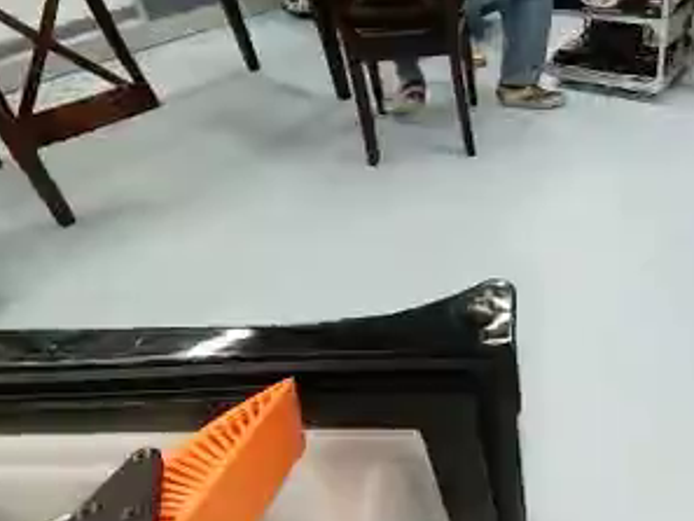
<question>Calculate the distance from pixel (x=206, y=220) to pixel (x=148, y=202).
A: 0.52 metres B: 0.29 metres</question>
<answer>B</answer>
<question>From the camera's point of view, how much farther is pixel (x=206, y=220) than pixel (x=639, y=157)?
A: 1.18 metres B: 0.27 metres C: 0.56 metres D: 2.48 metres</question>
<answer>B</answer>
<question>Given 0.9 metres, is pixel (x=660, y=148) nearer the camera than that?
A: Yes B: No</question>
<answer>B</answer>
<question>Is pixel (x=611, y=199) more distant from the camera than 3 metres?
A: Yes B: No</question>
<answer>B</answer>
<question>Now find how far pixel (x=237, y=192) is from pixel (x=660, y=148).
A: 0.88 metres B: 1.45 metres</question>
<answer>B</answer>
